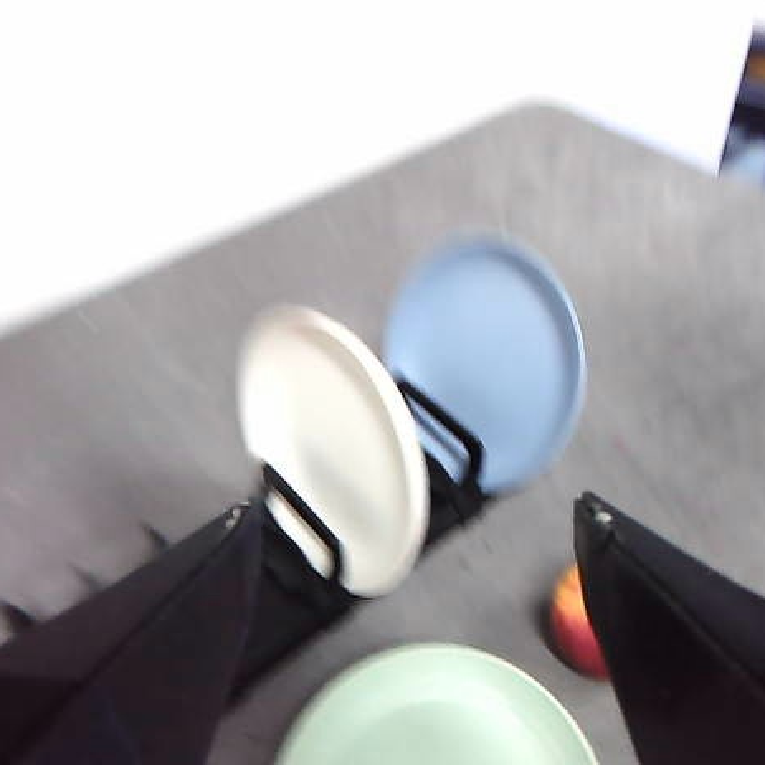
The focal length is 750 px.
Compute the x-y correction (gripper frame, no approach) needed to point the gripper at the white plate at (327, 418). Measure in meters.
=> left by 0.066 meters and down by 0.153 meters
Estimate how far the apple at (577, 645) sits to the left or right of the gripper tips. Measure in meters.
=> right by 0.105 meters
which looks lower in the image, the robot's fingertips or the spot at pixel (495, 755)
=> the spot at pixel (495, 755)
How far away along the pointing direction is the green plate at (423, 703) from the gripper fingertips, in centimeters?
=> 27.8 centimeters
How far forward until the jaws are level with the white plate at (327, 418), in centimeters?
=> 38.6 centimeters
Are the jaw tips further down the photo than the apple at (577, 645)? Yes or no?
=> no
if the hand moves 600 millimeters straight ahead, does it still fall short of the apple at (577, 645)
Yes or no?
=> no
